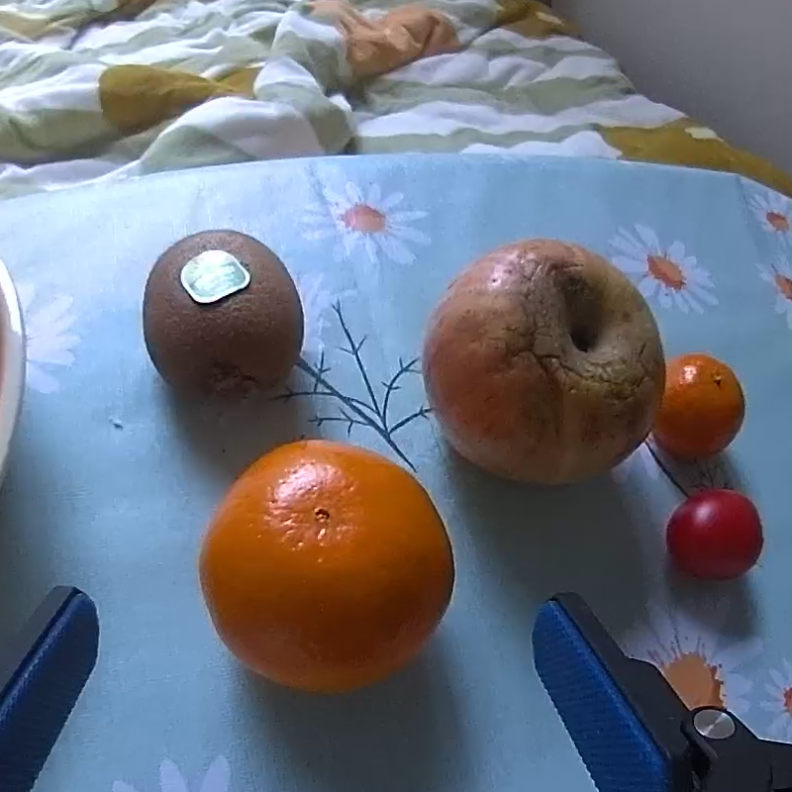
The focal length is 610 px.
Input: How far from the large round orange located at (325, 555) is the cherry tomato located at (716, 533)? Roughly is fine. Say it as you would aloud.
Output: One hundred twenty-seven millimetres
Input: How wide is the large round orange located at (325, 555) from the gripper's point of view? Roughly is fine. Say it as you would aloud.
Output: Fifty-five millimetres
